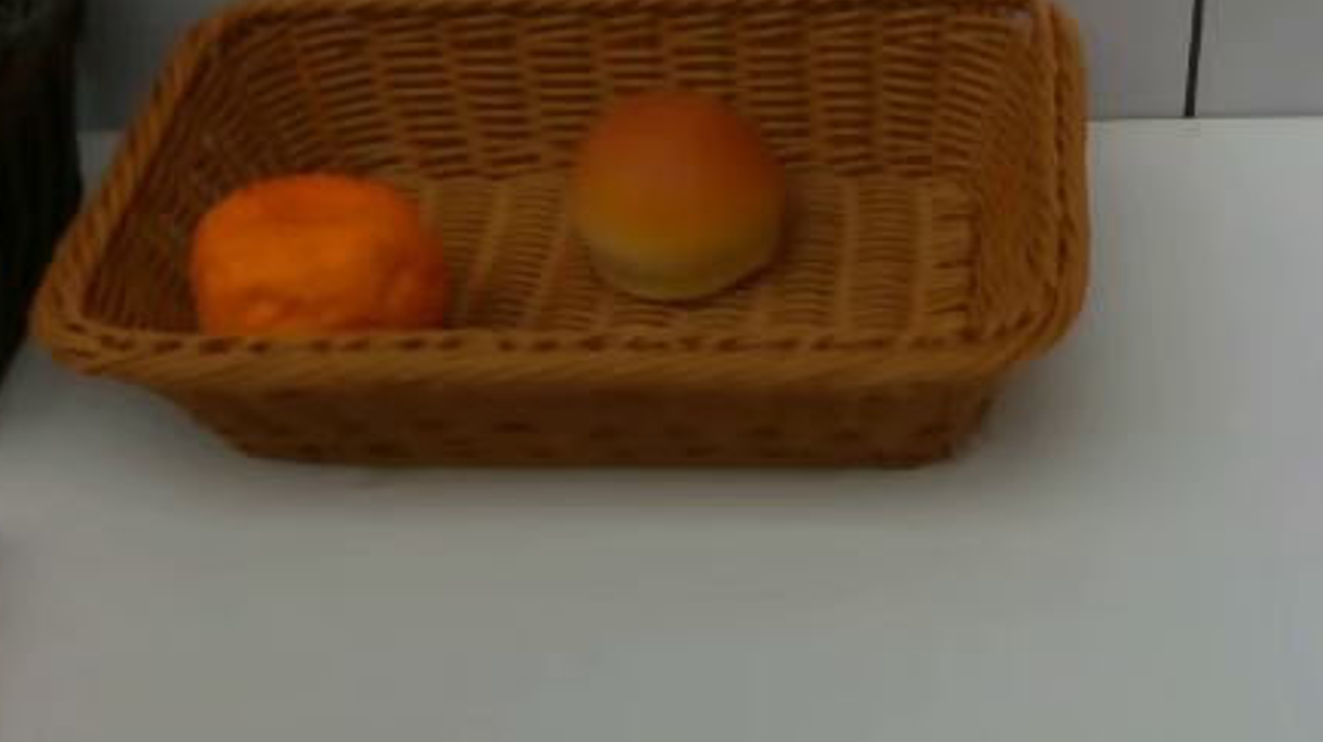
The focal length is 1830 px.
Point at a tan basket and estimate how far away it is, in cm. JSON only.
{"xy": [918, 108], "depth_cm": 61.9}
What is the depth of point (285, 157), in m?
0.629
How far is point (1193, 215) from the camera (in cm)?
61.7
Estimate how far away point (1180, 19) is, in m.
0.627
